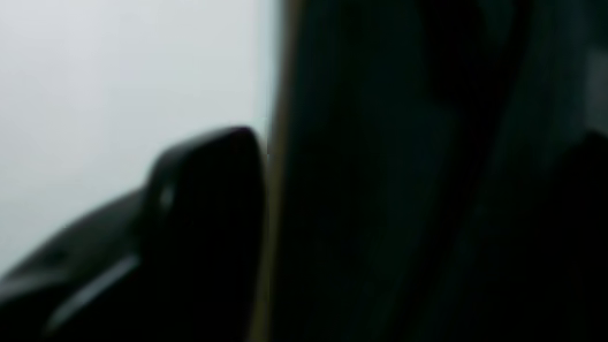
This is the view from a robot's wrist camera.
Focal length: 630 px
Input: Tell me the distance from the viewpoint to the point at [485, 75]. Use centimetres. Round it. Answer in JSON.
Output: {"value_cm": 11}
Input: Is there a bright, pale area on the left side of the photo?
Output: Yes, at the upper left.
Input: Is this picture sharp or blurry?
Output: Very blurry.
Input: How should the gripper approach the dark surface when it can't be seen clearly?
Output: Slowly and with light force.
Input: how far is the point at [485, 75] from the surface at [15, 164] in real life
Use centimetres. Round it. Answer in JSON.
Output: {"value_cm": 8}
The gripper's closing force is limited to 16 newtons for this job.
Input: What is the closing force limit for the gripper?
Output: The closing force is limited to 16 newtons.
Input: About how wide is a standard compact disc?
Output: A standard compact disc is 12 centimetres across.
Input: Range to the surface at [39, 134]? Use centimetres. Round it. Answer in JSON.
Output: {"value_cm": 11}
